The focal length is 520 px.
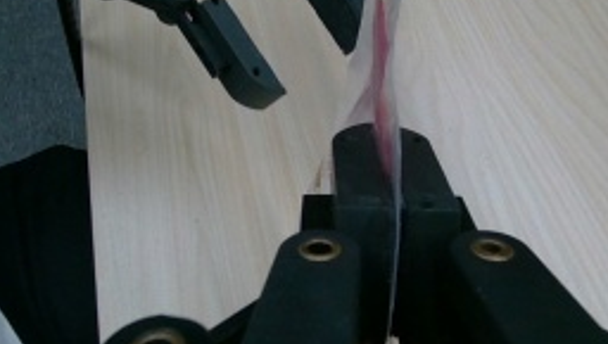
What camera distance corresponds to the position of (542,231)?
0.331m

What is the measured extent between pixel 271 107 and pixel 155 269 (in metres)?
0.135

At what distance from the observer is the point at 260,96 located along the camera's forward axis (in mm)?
176

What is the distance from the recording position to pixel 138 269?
33.3cm

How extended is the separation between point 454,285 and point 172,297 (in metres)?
0.281

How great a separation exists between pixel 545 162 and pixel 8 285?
0.391m

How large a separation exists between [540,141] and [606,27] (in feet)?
0.418

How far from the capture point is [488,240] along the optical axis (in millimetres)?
73

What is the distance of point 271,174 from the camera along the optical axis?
0.355 meters

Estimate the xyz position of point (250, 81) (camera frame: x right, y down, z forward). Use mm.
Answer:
(-17, -30, 170)

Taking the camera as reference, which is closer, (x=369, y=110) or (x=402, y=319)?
(x=402, y=319)

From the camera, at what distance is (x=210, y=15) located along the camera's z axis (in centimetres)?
16.6

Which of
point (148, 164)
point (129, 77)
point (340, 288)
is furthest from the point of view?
point (129, 77)

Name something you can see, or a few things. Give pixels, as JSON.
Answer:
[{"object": "pouch", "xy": [381, 3]}]

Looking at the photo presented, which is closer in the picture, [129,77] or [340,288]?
[340,288]

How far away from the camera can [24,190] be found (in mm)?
437

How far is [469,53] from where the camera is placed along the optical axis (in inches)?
15.35

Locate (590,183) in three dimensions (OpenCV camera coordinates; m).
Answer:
(0.195, 0.008, 0.342)
